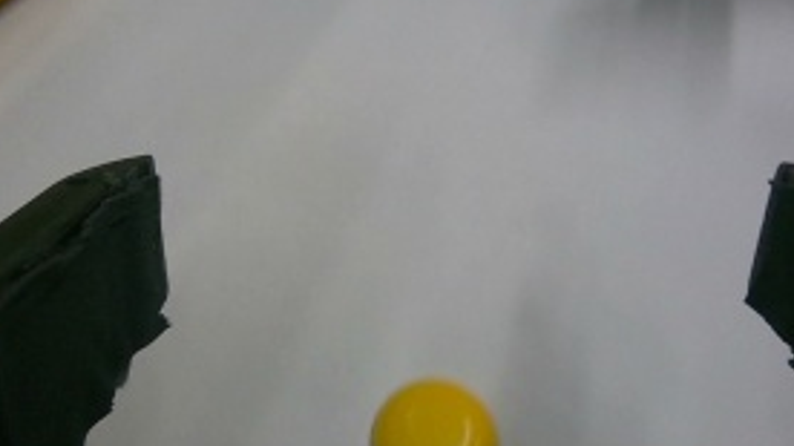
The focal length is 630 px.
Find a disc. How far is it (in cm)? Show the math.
Location: (432, 438)
Edge pixels: (369, 443), (499, 443)
Size in pixels = 499 - 369 = 130 px
True size: about 3.0 cm
Depth = focal length * true size / size in pixels = 630 * 3.0 / 130 = 14.5 cm
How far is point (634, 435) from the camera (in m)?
0.152
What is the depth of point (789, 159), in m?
0.214
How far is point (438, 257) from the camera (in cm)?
18.5
